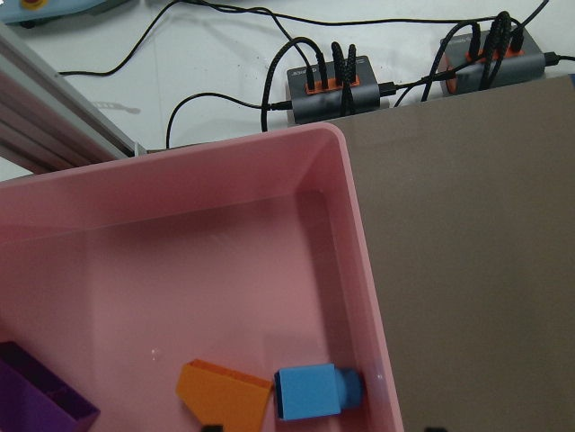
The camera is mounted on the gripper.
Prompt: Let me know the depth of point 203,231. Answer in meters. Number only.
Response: 0.342

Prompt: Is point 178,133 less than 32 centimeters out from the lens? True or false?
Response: false

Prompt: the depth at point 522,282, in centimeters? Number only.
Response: 31.3

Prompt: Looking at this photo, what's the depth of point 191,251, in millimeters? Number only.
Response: 339

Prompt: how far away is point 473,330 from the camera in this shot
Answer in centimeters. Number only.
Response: 30.8

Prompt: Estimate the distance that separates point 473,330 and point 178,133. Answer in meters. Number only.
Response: 0.366

